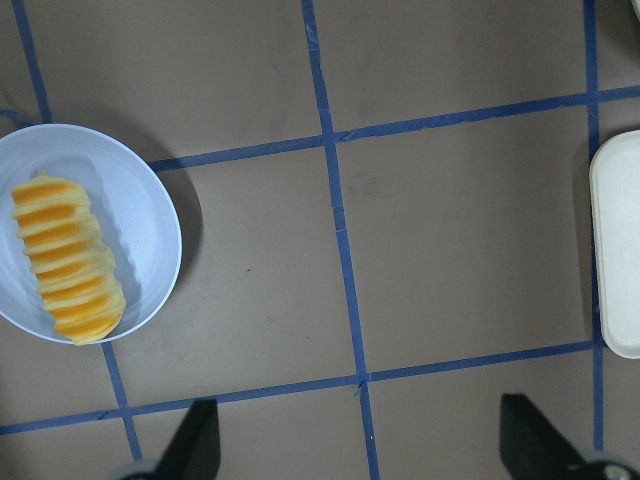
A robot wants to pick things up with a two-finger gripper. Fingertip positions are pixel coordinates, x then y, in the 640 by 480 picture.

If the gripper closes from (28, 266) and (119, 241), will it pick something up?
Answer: Yes

